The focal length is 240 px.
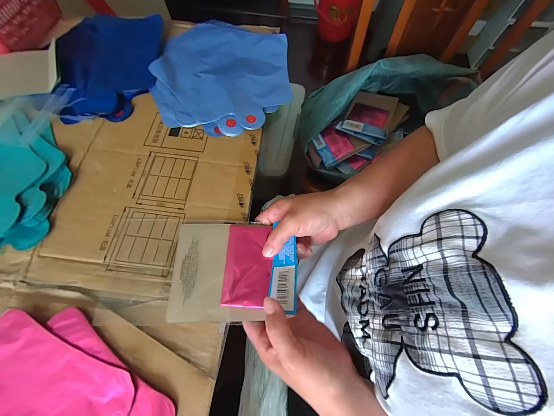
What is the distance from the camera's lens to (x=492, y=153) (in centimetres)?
16.6

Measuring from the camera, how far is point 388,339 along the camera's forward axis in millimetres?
187

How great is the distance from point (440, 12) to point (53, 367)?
3.419ft

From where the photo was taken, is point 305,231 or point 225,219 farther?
point 225,219

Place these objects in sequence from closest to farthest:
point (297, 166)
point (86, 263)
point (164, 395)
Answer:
1. point (164, 395)
2. point (86, 263)
3. point (297, 166)

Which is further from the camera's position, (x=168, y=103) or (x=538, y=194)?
(x=168, y=103)

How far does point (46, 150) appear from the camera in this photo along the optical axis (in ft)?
1.144

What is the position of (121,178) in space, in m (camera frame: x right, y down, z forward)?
(-0.218, -0.041, 0.338)

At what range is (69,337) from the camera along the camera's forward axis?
0.828 ft

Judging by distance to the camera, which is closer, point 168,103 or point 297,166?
point 168,103

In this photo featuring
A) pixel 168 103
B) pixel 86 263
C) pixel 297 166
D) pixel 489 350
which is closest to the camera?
pixel 489 350

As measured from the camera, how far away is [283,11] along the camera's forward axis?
2.279 m

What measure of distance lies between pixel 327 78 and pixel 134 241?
6.454ft

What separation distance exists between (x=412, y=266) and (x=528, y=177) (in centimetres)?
8.6

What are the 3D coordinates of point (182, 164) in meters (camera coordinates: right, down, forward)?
(-0.137, -0.064, 0.351)

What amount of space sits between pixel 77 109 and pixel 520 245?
0.541 meters

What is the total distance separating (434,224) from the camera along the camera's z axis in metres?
0.171

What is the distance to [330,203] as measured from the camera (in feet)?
0.930

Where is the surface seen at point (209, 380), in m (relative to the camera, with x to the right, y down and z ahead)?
(-0.067, 0.173, 0.243)

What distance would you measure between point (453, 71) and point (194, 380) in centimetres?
83.0

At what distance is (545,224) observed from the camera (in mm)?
134

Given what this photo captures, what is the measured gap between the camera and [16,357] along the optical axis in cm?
24.5

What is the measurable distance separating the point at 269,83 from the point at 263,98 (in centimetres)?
3.9
